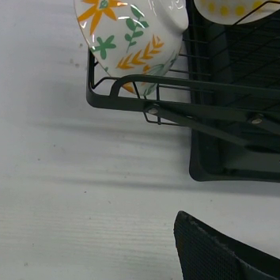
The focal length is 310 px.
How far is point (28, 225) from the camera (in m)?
0.374
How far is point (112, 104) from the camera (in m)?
0.259
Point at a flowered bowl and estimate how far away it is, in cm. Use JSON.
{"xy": [127, 29], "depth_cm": 23.6}
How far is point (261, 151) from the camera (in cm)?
32.2
